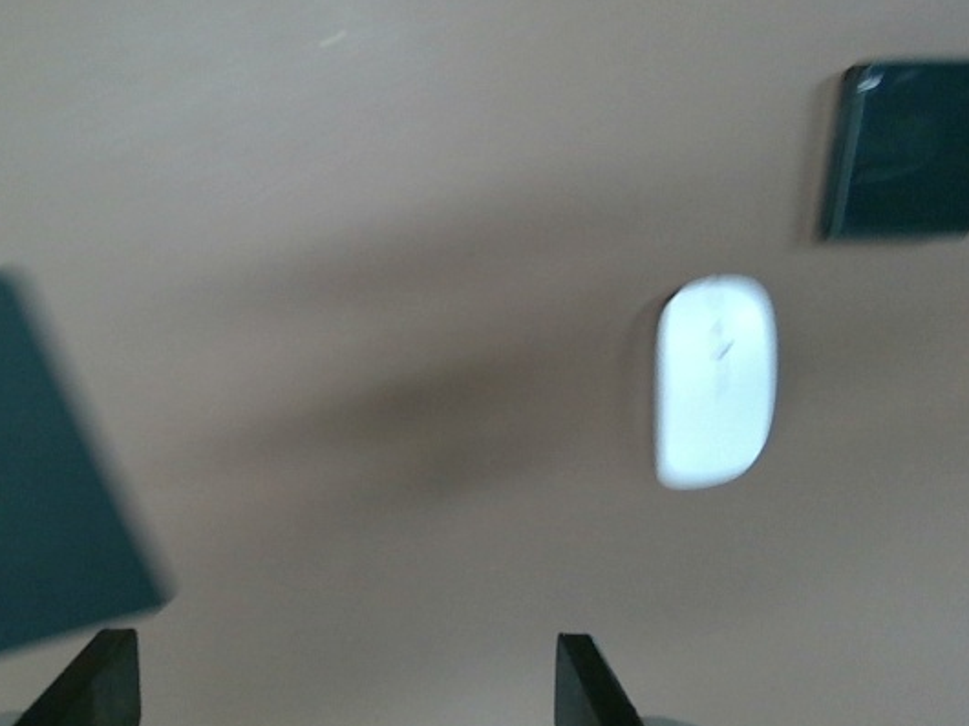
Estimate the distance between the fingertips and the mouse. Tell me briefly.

approx 0.284 metres

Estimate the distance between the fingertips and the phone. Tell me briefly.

approx 0.367 metres

